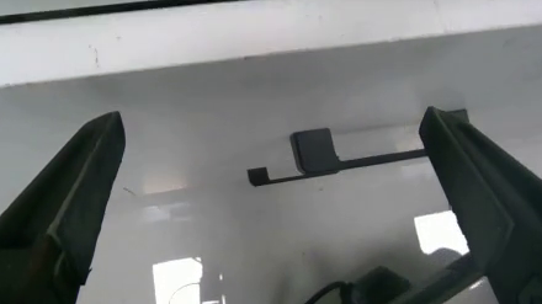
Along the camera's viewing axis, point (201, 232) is 68.1cm out.
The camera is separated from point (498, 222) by 9.4cm.
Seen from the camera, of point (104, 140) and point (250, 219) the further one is point (250, 219).
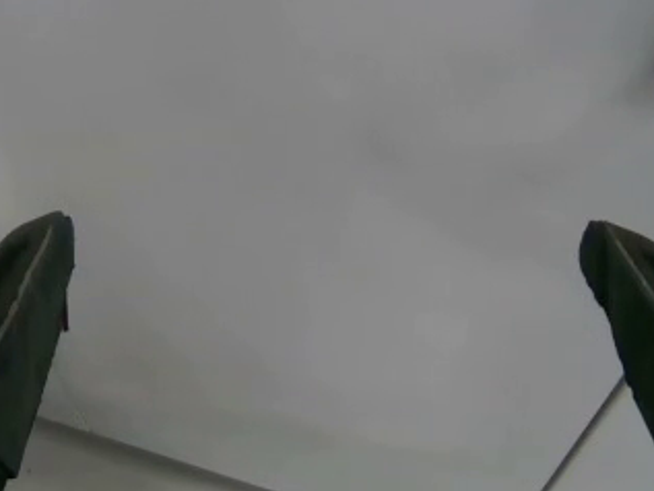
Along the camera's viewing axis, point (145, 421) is 60.9cm out.
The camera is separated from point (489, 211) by 31.4cm.
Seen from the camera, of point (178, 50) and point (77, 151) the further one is point (77, 151).
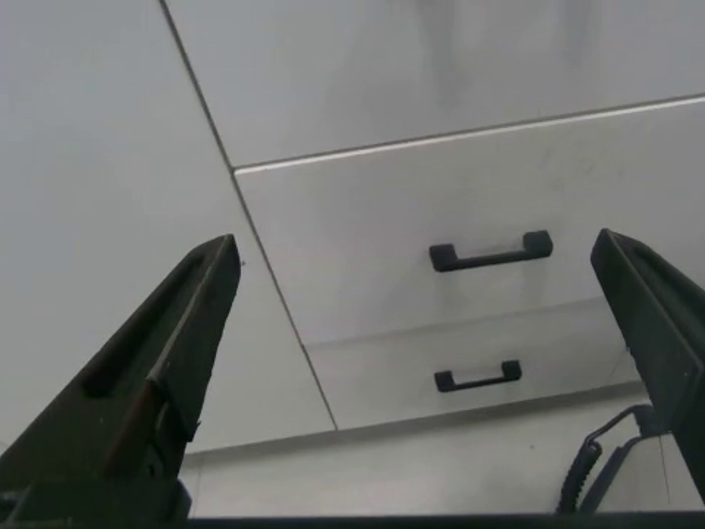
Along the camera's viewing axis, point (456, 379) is 59.2cm out.
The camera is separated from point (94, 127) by 30.0cm.
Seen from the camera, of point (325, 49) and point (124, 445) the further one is point (325, 49).
